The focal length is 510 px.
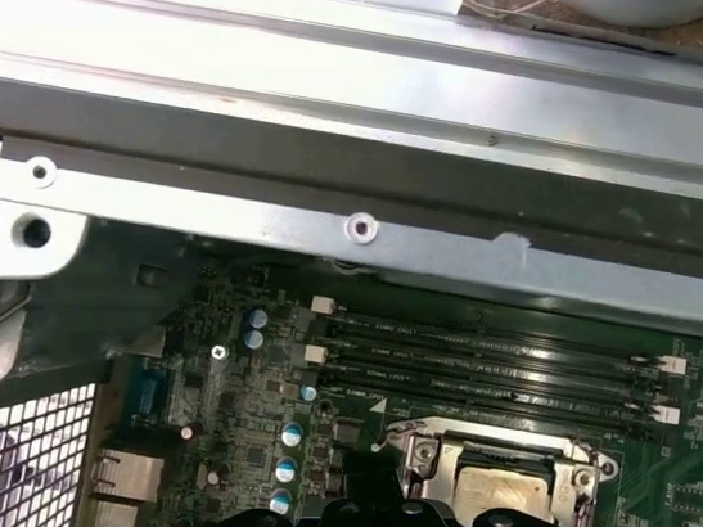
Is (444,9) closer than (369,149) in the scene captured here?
No

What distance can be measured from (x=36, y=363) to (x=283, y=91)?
0.606 ft

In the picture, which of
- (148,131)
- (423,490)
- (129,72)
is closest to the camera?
(148,131)

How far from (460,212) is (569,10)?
0.234 m

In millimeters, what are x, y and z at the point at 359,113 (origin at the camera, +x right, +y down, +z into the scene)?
(4, -76, 261)

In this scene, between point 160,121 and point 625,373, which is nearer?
point 160,121

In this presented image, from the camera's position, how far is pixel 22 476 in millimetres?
143

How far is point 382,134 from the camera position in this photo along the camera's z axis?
262mm

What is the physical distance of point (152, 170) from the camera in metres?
0.077

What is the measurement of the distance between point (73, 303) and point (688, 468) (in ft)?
0.825

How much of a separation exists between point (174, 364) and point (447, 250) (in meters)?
0.175

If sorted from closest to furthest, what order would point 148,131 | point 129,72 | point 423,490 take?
point 148,131 → point 423,490 → point 129,72

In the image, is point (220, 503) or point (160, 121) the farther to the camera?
point (220, 503)

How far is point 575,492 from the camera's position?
214mm

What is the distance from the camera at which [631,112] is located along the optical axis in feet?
0.870

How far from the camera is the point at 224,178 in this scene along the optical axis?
7.7 cm

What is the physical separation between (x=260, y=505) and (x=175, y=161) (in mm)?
182

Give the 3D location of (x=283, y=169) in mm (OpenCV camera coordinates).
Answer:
(-10, -14, 76)

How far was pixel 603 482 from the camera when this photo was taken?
0.221m

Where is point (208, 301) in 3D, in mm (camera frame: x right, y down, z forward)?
(-63, 17, 223)

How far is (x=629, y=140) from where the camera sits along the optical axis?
264mm

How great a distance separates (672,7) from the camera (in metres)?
0.248
